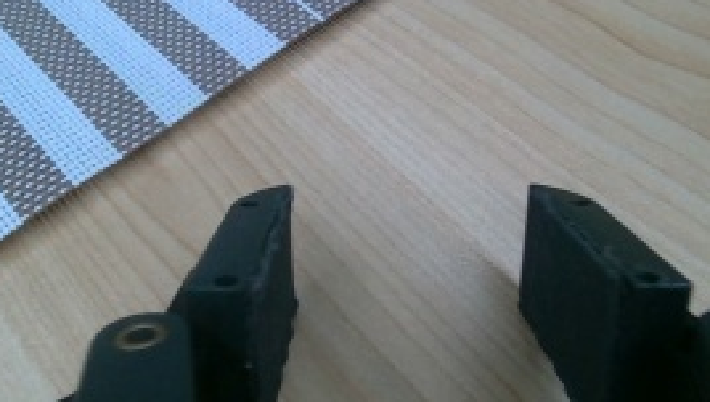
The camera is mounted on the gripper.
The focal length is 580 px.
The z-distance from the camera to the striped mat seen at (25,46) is 5.8 in.
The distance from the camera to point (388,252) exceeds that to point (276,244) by 1.4 in.
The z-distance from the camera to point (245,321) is 2.6 in.
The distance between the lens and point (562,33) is 5.9 in.
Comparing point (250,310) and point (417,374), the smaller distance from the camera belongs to point (250,310).
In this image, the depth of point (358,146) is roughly 5.2 in.
